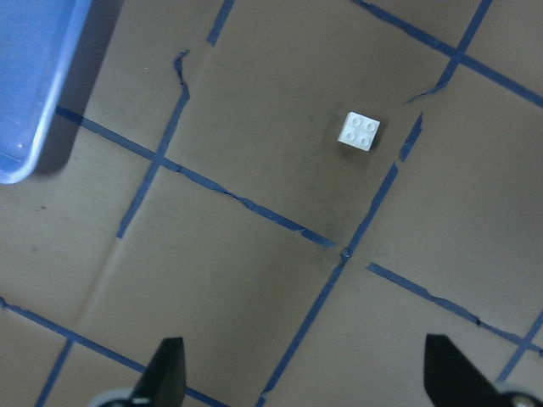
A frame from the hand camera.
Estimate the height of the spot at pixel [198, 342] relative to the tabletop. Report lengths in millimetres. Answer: 0
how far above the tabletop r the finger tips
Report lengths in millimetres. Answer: 282
